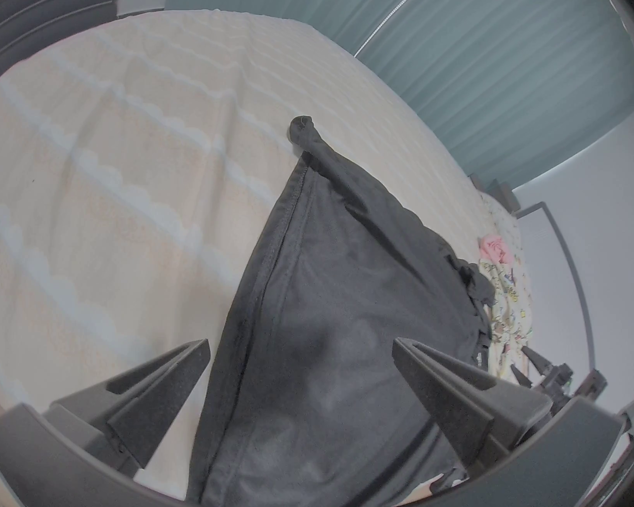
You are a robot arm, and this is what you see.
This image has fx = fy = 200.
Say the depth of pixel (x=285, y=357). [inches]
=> Approximately 4.7 inches.
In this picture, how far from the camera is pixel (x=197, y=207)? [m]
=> I'd estimate 0.124 meters.
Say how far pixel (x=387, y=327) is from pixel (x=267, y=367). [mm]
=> Somewhere around 121 millimeters.
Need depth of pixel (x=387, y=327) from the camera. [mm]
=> 183 millimeters, roughly.
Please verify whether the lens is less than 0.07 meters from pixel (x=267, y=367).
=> No.
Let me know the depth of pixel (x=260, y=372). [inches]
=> Maybe 4.3 inches.
